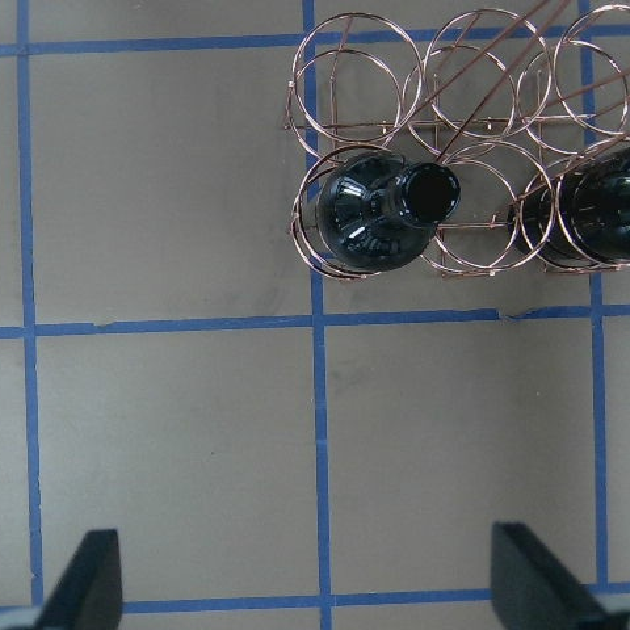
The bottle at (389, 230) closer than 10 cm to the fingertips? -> Nope
